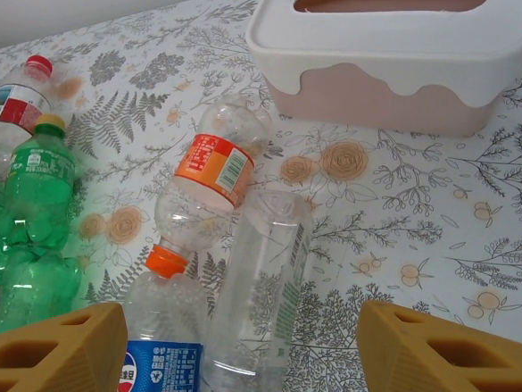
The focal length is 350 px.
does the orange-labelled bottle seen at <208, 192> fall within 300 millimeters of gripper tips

yep

